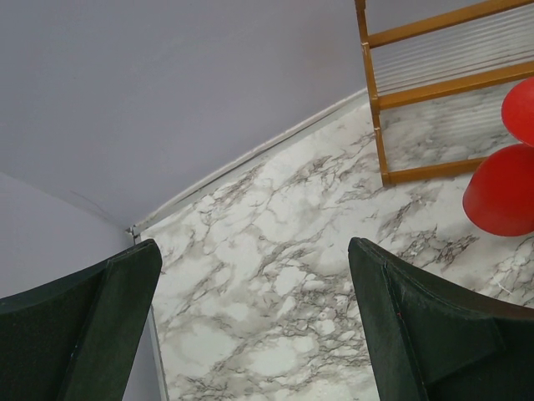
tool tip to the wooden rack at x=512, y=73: 0.42 m
